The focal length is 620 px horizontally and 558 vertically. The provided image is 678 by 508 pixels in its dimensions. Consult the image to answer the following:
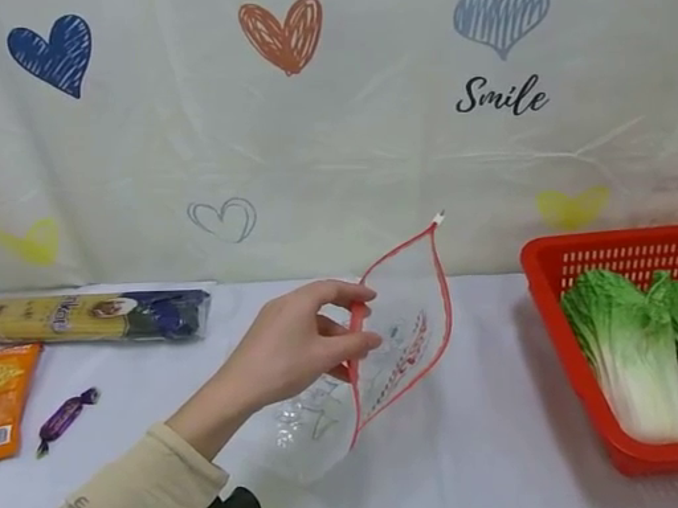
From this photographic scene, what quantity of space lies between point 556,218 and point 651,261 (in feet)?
0.42

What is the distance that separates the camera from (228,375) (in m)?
0.42

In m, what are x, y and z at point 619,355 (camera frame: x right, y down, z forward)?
(0.244, 0.097, 0.549)

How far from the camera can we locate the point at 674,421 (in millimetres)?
501

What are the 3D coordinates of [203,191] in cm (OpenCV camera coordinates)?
(-15.1, -7.9, 69.3)

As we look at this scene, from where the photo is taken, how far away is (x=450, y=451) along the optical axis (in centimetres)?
58.0

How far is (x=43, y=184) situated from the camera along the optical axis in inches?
26.27

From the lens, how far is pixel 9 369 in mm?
664

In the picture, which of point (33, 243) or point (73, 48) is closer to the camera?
point (73, 48)

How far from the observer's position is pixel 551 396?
61.0 cm

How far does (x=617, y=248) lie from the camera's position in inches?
23.45

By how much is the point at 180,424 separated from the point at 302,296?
0.12m

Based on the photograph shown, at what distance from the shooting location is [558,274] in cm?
61.4

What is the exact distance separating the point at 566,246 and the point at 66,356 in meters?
0.55

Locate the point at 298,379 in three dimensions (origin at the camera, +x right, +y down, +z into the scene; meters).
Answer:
(-0.027, 0.093, 0.428)

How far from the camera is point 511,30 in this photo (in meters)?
0.54

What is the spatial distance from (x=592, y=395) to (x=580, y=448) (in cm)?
10.4

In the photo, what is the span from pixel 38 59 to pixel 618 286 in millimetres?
590

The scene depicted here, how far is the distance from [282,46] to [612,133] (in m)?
0.34

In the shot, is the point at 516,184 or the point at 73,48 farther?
the point at 516,184
